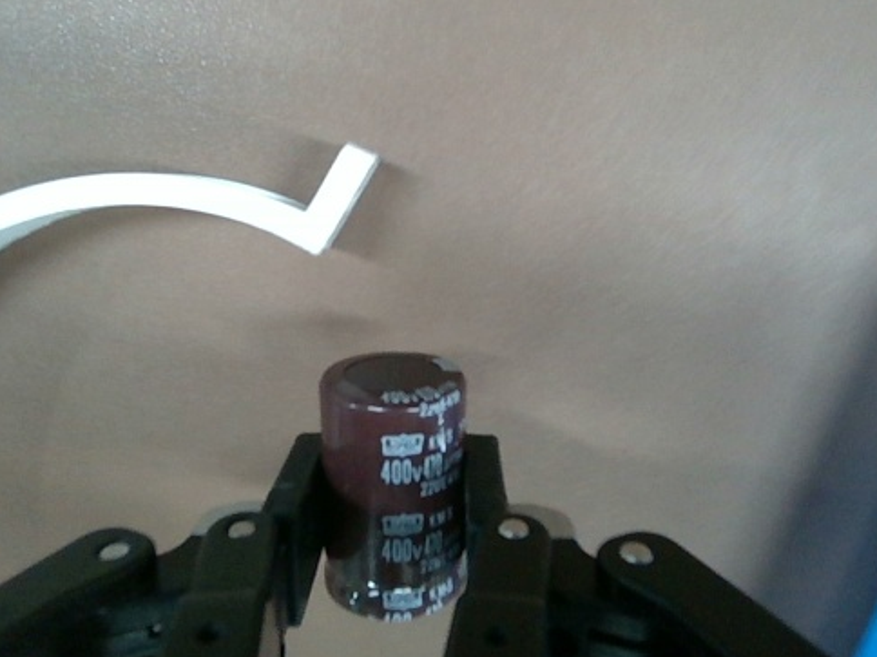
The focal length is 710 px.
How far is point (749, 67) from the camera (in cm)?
17.8
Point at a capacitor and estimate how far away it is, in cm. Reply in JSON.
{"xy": [394, 489], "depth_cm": 13.0}
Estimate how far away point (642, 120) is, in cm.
17.8
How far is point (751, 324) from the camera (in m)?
0.186
